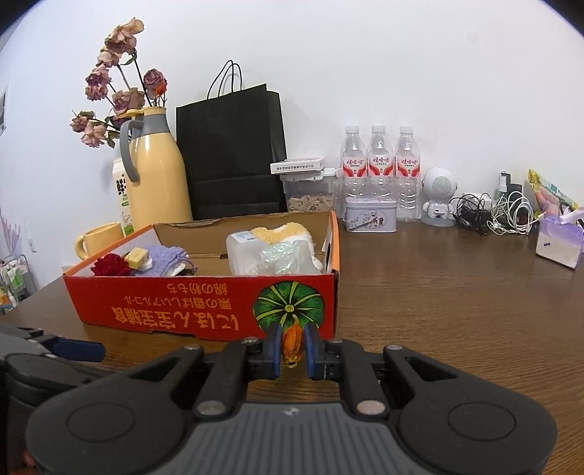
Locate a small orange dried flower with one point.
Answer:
(292, 344)

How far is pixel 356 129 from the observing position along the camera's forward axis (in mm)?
549

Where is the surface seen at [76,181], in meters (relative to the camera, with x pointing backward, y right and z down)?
(-0.808, -0.887, -0.338)

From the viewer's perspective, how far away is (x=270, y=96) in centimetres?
50.2

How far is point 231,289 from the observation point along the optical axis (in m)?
0.21

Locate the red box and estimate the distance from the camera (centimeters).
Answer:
[204,307], 22.6 centimeters

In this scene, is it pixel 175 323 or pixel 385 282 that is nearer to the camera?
pixel 175 323

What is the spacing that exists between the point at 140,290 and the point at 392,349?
0.749 ft

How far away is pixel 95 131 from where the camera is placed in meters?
0.48

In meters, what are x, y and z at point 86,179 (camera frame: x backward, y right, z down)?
(-0.794, -0.807, -0.330)

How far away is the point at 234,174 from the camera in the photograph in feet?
1.87

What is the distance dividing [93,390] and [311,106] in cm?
67.6

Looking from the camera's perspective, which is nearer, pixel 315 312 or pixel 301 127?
pixel 315 312

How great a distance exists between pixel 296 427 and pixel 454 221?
0.66m

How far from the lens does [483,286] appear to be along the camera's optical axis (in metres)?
0.29

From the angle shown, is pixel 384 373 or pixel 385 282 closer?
pixel 384 373

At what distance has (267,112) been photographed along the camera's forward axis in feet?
1.62

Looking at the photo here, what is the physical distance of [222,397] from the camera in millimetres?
60

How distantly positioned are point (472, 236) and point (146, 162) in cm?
68.0
